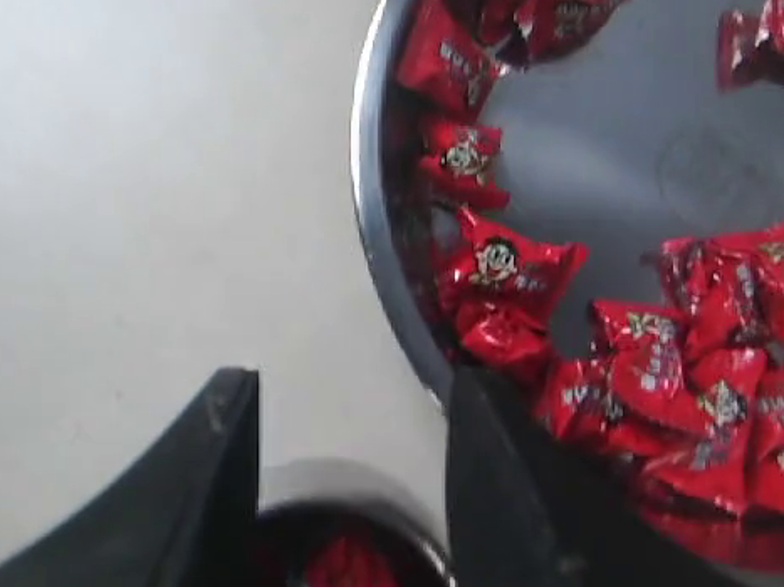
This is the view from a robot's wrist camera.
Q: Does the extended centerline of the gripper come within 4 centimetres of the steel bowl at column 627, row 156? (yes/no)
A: No.
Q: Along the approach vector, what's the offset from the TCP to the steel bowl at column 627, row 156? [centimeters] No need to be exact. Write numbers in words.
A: Sixteen centimetres.
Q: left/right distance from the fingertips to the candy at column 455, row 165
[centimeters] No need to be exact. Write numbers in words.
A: Right by three centimetres.
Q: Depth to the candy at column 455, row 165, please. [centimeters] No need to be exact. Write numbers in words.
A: Twenty-four centimetres.
